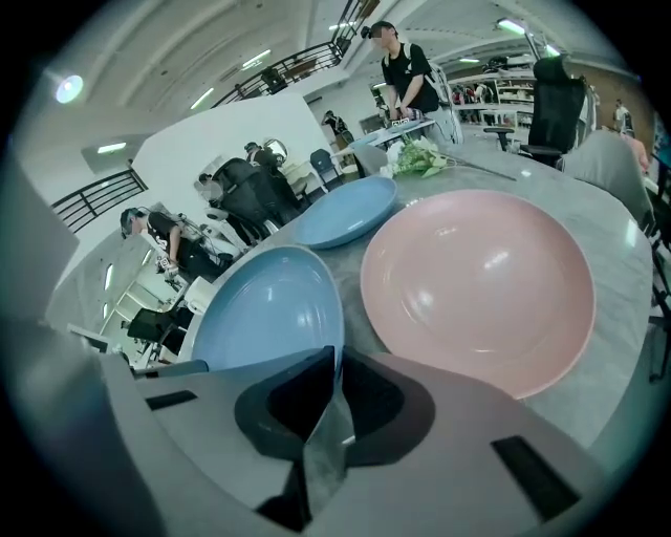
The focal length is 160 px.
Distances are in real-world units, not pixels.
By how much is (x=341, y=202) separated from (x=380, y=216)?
6.96 inches

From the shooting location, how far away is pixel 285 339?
0.16 m

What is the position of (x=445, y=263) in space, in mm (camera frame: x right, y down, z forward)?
(122, -7, 160)

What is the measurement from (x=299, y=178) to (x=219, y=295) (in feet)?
11.13

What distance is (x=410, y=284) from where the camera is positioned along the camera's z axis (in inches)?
6.44

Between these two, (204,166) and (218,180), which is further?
(204,166)

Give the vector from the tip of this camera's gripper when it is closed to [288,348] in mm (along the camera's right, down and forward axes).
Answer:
(-45, 29, 44)

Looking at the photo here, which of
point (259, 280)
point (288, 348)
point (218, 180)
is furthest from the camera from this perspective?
point (218, 180)

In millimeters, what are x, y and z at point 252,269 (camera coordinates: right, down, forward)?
(-123, -1, 209)

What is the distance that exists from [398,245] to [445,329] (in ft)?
0.38

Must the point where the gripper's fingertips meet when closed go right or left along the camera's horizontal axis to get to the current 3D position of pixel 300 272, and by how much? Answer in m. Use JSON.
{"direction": "left", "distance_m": 0.036}

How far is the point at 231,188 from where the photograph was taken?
897mm

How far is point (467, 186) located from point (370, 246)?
9.77 inches

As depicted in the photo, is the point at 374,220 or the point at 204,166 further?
the point at 204,166

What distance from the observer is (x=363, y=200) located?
1.161ft

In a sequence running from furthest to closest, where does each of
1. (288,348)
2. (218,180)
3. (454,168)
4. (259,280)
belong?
(218,180)
(454,168)
(259,280)
(288,348)

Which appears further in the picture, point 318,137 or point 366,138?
point 318,137

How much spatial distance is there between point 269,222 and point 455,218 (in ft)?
4.20

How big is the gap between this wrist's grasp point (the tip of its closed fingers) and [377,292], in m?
0.08

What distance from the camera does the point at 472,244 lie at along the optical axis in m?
0.15

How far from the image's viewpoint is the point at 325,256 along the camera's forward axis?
293mm

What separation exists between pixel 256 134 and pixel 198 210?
1978mm

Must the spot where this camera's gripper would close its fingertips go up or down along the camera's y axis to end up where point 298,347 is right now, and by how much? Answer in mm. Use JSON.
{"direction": "down", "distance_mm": 25}

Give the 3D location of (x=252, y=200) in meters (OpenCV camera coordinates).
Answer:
(-0.641, -0.515, 1.033)

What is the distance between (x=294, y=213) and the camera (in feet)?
4.08

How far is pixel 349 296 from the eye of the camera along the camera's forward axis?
0.690ft

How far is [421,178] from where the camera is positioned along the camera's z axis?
1.041 feet
